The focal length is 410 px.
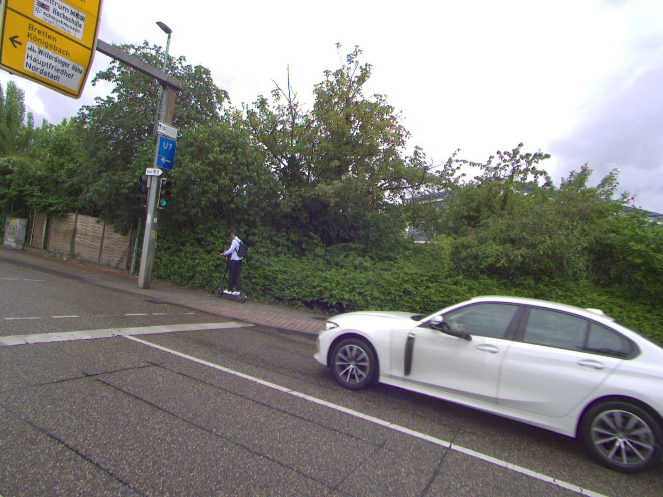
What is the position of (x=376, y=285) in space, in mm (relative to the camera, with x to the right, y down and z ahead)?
(1345, 1058, 12166)

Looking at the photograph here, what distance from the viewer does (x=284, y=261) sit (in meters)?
13.0

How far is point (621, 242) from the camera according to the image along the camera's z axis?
1181 centimetres

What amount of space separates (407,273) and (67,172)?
14684mm

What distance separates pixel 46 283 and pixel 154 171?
4197 millimetres

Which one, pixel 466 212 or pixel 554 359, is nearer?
pixel 554 359

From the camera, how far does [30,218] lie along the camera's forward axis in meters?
19.0

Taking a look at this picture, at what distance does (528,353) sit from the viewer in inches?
172

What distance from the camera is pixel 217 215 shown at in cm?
1366

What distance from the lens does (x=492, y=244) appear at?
11963 mm

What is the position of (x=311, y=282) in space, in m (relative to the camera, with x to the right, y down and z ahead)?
(-0.61, 1.00, 12.34)

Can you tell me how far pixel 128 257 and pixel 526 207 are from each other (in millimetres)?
14397

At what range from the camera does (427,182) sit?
17.2 m

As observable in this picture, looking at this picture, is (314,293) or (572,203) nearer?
(314,293)

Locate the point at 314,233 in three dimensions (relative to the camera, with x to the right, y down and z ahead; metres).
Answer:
(-0.63, -0.51, 14.85)

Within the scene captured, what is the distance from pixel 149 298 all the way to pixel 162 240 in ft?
11.6

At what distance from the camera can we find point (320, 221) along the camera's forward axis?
1440 centimetres

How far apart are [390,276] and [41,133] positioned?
65.4 feet

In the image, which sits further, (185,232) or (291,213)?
(291,213)

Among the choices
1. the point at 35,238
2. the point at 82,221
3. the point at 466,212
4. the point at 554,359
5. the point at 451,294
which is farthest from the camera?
the point at 35,238

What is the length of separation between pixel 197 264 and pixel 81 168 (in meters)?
8.01

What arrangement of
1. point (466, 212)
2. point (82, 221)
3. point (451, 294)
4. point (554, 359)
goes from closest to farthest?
point (554, 359) → point (451, 294) → point (466, 212) → point (82, 221)

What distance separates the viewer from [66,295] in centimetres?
950
